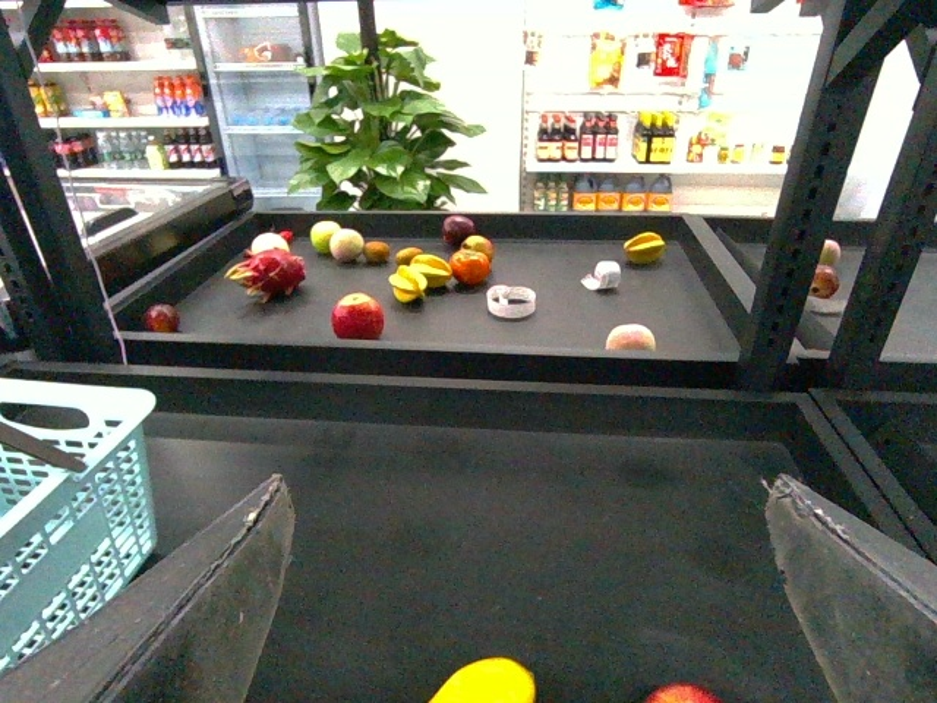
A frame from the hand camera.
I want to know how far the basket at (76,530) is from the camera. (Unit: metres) About 0.506m
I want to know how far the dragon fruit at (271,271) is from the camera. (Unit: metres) About 1.232m
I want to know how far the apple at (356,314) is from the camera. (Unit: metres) About 1.064m
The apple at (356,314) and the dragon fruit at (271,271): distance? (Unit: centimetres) About 29.0cm
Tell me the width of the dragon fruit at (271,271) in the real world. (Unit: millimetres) About 139mm
